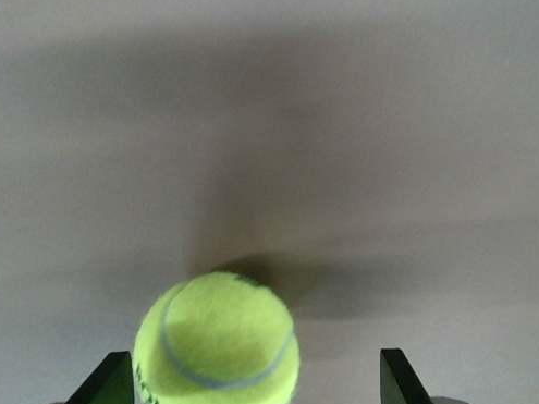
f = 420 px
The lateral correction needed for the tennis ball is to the left.
